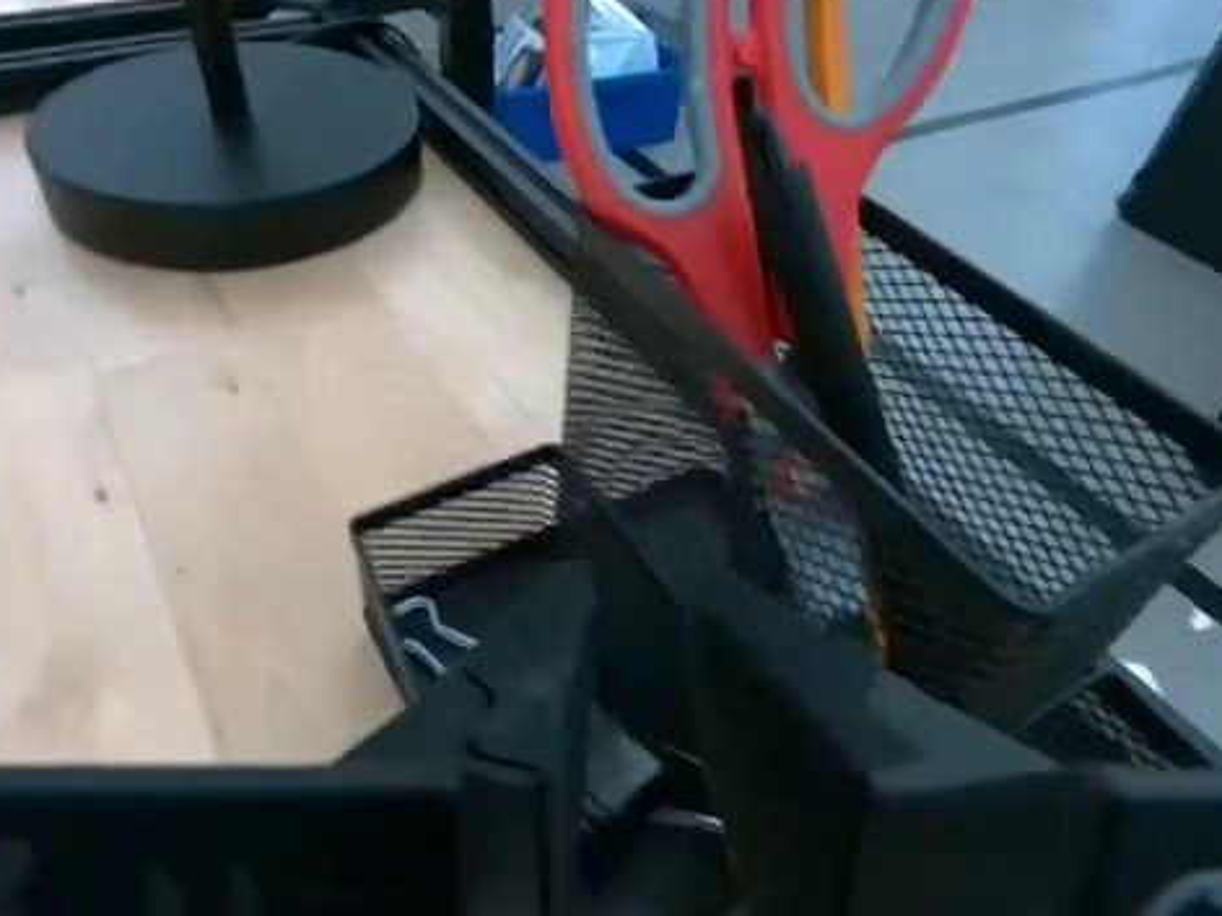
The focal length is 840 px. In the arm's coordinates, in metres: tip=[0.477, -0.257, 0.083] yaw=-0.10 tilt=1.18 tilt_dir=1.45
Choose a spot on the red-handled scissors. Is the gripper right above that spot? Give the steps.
Red-handled scissors: pixel (696, 232)
Going straight down, the gripper lands at: (597, 813)
Offset right in the image ≈ 0.012 m
Offset up in the image ≈ 0.060 m
Image right, in the arm's axes = (cos(yaw), sin(yaw)) = (cos(-0.10), sin(-0.10)) = (0.995, -0.100)
Image up, in the arm's axes = (-sin(yaw), cos(yaw)) = (0.100, 0.995)
Move = offset right * image right + offset up * image up = 0.012 * (0.995, -0.100) + 0.060 * (0.100, 0.995) = (0.018, 0.058) m
Target = tip + move = (0.477, -0.257) + (0.018, 0.058) = (0.495, -0.199) m
Length of the move = sqrt(0.018^2 + 0.058^2) = 0.061 m
Lined up (within 0.02 m)? 0.061 >= 0.02, so no
